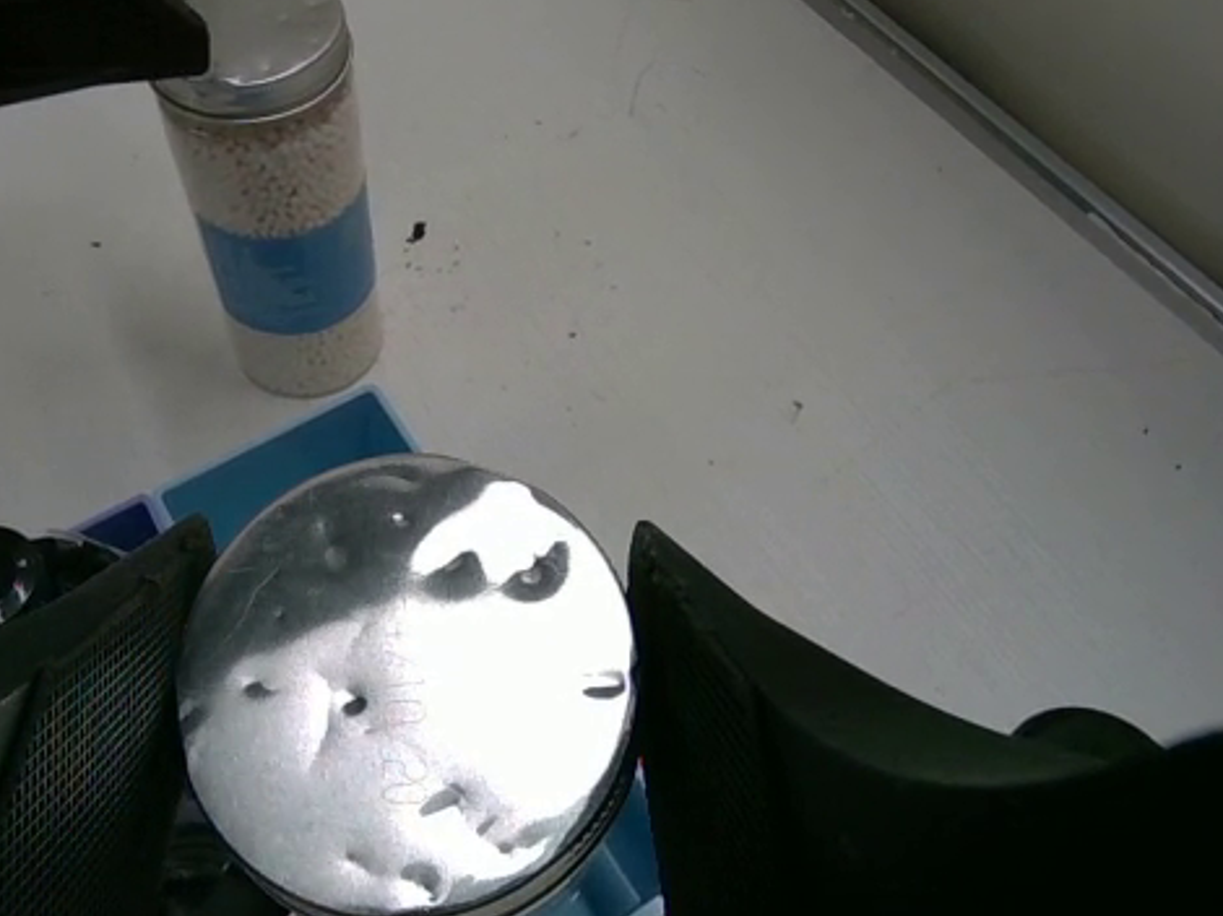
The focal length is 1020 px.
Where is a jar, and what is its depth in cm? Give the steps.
Location: (264, 128)
Opposite edges: (186, 189), (362, 169)
Apparent size = √((362 − 186)² + (189 − 169)²) = 177 px
Actual size ≈ 5.4 cm
Depth = focal length × actual size ÷ apparent size = 1020 × 5.4 ÷ 177 = 31.1 cm
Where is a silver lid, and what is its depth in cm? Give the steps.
Location: (407, 688)
Opposite edges: (180, 696), (633, 696)
Apparent size = 633 − 180 = 453 px
Actual size ≈ 5.4 cm
Depth = focal length × actual size ÷ apparent size = 1020 × 5.4 ÷ 453 = 12.2 cm
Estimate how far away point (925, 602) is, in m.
0.353
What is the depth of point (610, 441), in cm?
38.7
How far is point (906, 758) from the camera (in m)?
0.067
